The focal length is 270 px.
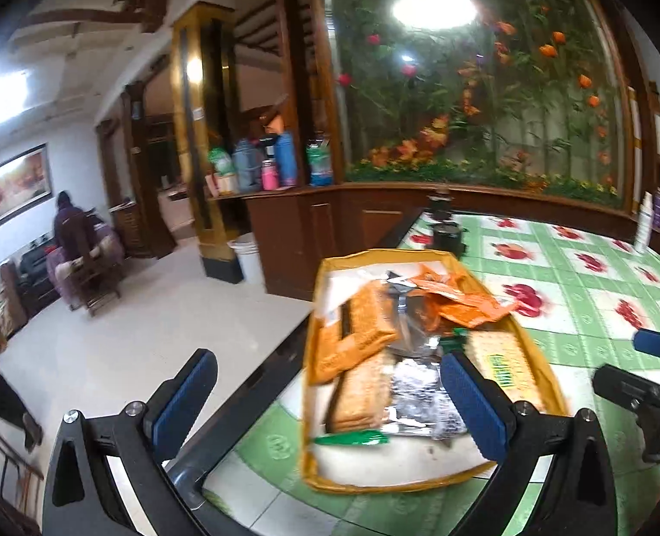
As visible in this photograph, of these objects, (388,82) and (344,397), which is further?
(388,82)

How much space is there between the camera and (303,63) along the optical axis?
1.345m

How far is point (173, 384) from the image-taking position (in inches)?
2.86

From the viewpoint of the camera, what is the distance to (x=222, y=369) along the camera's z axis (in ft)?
4.118

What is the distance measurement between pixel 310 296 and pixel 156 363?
1117 millimetres

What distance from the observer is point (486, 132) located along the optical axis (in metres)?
1.074

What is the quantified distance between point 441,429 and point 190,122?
2.337 meters

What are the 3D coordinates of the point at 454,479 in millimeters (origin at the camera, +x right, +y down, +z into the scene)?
(76, 129, 109)

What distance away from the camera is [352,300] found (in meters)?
0.258

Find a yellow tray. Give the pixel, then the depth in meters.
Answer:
(418, 485), 0.107 meters

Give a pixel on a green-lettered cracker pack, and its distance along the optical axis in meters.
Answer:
[504,367], 0.160 meters

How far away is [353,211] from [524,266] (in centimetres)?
120.8

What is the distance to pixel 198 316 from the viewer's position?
5.699 feet

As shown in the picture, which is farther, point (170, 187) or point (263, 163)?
point (170, 187)

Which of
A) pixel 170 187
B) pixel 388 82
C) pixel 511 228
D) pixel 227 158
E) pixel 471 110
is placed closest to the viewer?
pixel 511 228

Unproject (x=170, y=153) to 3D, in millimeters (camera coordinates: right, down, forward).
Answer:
(-2701, -1957, 3605)

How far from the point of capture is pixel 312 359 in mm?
214

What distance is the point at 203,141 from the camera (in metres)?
1.698

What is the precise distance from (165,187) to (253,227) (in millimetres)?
3080
